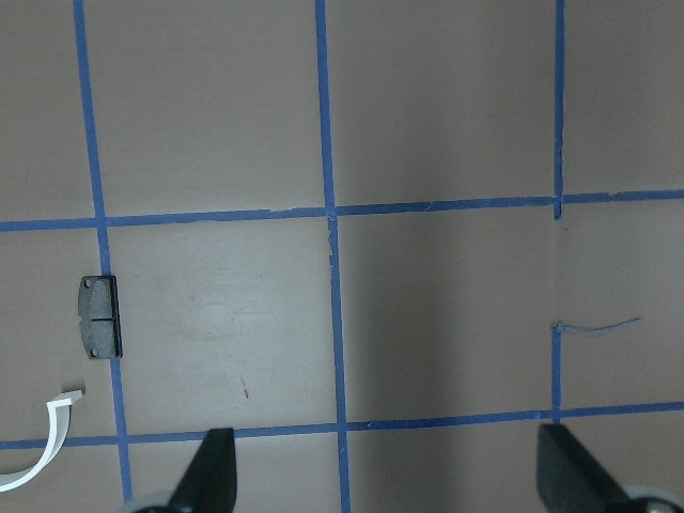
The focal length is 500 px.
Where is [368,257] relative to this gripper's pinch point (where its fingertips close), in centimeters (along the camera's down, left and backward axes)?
(-5.9, -1.2, -36.9)

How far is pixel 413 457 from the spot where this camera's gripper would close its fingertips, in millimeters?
436

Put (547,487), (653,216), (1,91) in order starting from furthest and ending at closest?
(653,216), (1,91), (547,487)

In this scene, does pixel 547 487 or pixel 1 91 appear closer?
pixel 547 487

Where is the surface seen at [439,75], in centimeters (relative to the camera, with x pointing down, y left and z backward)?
(-18.8, -9.7, -50.9)

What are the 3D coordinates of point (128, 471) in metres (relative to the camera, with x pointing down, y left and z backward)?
(0.237, 0.240, -0.549)

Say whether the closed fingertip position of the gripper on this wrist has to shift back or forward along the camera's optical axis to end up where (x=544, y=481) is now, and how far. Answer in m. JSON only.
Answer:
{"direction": "back", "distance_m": 0.020}

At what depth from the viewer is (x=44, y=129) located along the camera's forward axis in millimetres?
502

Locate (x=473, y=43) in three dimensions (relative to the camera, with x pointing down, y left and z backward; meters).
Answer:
(-0.220, -0.132, -0.506)

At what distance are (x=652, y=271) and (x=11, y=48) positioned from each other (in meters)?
0.71

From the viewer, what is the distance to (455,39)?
50.5cm

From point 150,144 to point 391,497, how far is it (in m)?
0.47

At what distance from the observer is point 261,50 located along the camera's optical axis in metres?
0.50

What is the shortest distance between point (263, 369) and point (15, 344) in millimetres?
265

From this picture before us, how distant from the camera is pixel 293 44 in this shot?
500mm

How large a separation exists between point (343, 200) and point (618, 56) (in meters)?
0.32

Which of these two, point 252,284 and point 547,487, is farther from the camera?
point 252,284

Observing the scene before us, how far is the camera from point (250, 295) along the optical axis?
0.53 meters

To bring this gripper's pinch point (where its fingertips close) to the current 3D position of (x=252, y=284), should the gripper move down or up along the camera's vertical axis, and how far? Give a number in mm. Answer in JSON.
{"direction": "up", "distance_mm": 29}

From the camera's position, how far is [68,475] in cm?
54.7

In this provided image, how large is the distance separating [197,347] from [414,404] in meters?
0.25

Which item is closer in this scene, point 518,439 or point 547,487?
point 547,487

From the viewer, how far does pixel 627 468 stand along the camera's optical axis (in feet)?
1.86

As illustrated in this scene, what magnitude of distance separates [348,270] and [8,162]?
1.204 ft

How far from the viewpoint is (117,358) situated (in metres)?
0.53

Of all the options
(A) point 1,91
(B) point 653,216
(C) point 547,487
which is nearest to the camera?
(C) point 547,487

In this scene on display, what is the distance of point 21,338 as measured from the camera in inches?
20.72
